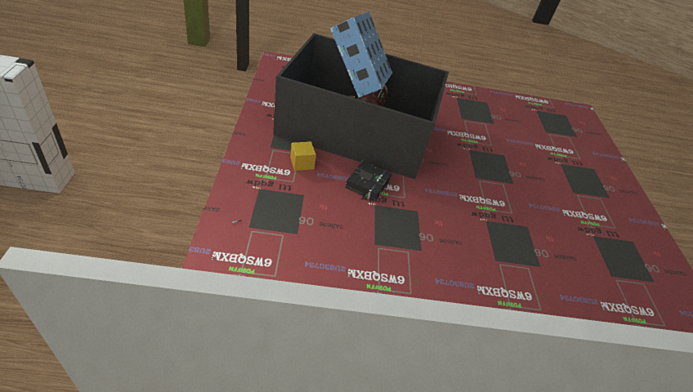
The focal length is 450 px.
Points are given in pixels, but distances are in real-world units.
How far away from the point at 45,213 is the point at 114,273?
1613mm

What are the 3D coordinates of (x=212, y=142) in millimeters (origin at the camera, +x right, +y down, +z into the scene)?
(-630, -251, 2090)

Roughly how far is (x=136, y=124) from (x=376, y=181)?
1.522m

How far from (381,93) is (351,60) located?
19.0 centimetres

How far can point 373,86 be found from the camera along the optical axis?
102.4 cm

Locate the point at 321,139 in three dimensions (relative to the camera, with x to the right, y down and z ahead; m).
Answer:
(-0.062, -0.142, 1.113)

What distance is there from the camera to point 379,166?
111.6 cm

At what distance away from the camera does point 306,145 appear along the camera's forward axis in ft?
3.487

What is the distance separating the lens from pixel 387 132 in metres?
1.044

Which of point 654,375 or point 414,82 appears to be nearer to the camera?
point 654,375

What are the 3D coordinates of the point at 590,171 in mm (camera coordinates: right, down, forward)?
(685, -70, 1253)

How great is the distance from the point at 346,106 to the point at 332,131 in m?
0.085

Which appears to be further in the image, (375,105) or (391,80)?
(391,80)

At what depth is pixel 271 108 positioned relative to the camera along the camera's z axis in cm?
123.0

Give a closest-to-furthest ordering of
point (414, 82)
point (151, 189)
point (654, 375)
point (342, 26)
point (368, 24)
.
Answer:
point (654, 375), point (342, 26), point (368, 24), point (414, 82), point (151, 189)

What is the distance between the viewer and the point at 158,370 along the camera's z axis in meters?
0.462

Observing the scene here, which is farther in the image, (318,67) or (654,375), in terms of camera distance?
(318,67)

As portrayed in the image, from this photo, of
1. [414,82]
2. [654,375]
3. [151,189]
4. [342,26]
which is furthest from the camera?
[151,189]

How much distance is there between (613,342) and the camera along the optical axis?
38.1 centimetres

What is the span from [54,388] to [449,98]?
4.714ft

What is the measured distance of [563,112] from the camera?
4.801 feet

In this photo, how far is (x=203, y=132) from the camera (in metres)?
2.130

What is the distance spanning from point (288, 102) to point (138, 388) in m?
0.726
